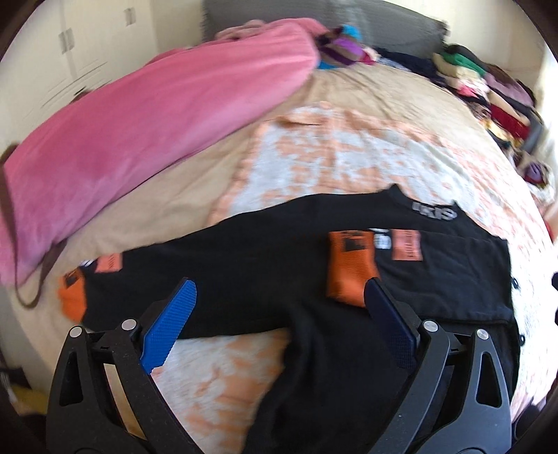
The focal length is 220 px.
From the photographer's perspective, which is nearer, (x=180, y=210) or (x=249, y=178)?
(x=180, y=210)

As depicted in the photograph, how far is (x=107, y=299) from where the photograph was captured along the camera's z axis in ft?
0.645

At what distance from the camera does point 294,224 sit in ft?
0.855

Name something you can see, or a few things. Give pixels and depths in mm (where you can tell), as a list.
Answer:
- long pink rolled blanket (140, 115): 281 mm
- orange cuff (72, 297)

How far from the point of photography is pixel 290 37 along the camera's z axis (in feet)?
1.868

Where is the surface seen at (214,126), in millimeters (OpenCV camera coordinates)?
(-127, -192, 385)

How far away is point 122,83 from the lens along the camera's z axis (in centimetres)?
26.0

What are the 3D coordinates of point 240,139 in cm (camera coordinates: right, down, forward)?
(-7.8, -17.2, 41.7)

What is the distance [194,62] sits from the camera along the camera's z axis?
1.111 feet

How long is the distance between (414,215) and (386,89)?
0.739 meters

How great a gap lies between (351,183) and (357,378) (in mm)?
278

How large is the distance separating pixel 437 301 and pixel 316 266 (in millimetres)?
165

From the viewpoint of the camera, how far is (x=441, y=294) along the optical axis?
0.202m

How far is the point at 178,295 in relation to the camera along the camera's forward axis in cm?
8.9

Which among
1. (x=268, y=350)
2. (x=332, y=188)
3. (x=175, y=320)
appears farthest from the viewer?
(x=332, y=188)

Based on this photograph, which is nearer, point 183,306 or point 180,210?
point 183,306

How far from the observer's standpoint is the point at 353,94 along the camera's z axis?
0.610 meters

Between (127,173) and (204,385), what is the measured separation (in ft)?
1.115
